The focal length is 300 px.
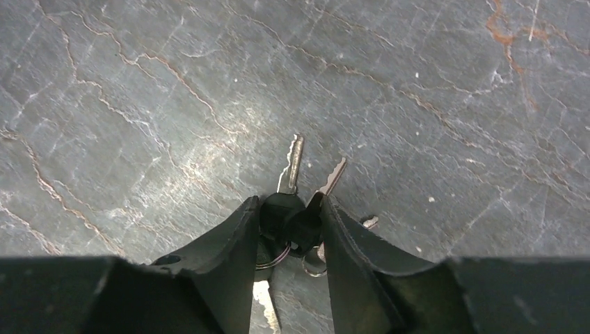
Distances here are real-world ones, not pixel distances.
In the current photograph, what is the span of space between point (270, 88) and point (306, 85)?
1.9 cm

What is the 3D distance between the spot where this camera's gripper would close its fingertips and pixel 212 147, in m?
0.050

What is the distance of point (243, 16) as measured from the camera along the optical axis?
0.155m

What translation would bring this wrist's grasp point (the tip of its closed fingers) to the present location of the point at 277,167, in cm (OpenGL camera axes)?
(-0.7, 1.8, -0.5)

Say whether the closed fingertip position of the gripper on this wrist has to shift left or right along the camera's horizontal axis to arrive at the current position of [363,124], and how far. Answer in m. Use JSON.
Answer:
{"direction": "right", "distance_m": 0.037}

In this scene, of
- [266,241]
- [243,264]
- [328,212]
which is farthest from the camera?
[266,241]

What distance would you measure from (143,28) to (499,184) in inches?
7.89

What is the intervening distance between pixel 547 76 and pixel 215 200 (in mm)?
178

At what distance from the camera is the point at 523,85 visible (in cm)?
14.8

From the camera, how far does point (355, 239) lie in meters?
0.091

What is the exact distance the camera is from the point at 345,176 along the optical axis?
0.153m

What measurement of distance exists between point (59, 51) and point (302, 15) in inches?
5.21

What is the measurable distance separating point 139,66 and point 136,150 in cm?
4.5

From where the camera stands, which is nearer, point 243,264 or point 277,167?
point 243,264

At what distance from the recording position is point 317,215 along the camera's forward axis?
0.143m

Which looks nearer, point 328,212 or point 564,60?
point 328,212

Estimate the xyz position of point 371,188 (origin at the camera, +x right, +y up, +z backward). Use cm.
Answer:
(3.9, -1.0, -15.2)

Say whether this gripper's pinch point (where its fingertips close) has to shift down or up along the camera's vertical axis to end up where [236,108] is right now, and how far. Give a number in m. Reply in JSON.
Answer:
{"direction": "up", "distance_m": 0.048}

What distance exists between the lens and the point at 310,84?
15.4 cm

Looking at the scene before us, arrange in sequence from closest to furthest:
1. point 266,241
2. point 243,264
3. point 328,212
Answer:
point 243,264, point 328,212, point 266,241

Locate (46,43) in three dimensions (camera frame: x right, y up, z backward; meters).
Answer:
(-0.134, 0.068, -0.162)

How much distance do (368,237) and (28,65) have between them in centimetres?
19.7

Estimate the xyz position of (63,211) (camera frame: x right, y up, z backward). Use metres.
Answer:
(-0.125, -0.023, -0.162)

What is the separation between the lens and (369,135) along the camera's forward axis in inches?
5.99

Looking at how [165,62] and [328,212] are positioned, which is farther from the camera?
[165,62]

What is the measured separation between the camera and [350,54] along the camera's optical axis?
6.00 inches

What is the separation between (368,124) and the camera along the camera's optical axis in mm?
152
